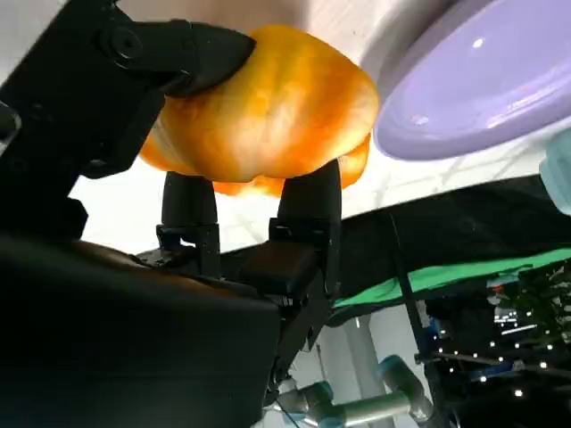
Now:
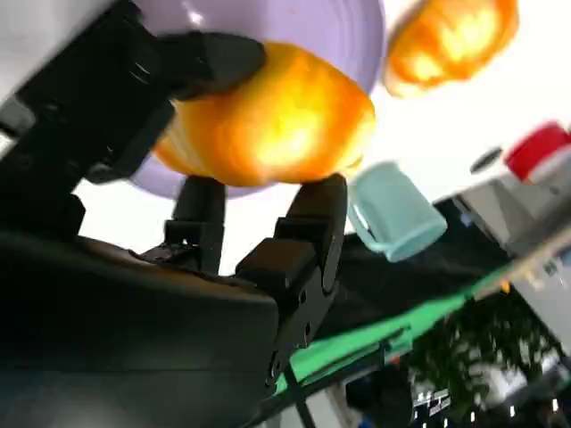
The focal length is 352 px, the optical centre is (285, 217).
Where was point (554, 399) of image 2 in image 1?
out of view
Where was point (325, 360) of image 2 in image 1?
[437, 282]
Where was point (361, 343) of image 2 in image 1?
[477, 273]
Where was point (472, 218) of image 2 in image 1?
out of view
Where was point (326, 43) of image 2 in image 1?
out of view
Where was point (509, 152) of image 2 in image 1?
out of view
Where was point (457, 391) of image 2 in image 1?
[546, 324]
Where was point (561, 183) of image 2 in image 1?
out of view
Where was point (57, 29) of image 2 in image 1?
[381, 25]
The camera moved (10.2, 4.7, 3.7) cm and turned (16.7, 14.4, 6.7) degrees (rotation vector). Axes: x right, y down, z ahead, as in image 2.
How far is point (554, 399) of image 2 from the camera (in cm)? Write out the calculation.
Same point in image 1: out of view, so can't triangulate
Depth by eye ≈ 393.1 cm
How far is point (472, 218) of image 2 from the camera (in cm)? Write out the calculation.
Same point in image 1: out of view, so can't triangulate
Depth by eye ≈ 107.2 cm
